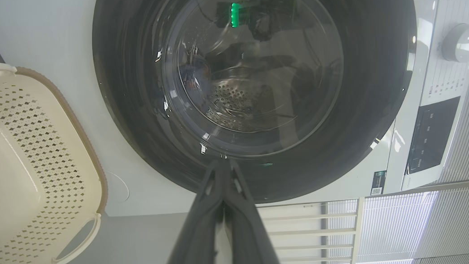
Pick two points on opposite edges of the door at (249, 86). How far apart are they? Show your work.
Actual span ≈ 45.7 cm
Opposite edges: (99, 86), (403, 86)
Span in the image = 403 - 99 = 304 px
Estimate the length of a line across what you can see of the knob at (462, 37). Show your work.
Actual span ≈ 5.4 cm
Opposite edges: (459, 62), (464, 23)
Span in the image = sqrt((464 - 459)^2 + (62 - 23)^2) = 39 px
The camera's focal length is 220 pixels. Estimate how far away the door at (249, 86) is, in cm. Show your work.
Distance from the camera = focal length * actual span / span in the image = 220 * 45.7 / 304 = 33.1 cm
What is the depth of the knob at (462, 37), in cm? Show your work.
Distance from the camera = focal length * actual span / span in the image = 220 * 5.4 / 39 = 30.5 cm
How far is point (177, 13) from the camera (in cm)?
33.0
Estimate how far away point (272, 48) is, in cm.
36.3
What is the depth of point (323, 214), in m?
1.37
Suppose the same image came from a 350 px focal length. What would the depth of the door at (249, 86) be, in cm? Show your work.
Distance from the camera = focal length * actual span / span in the image = 350 * 45.7 / 304 = 52.6 cm
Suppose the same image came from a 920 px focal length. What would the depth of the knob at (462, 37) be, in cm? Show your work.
Distance from the camera = focal length * actual span / span in the image = 920 * 5.4 / 39 = 127.4 cm
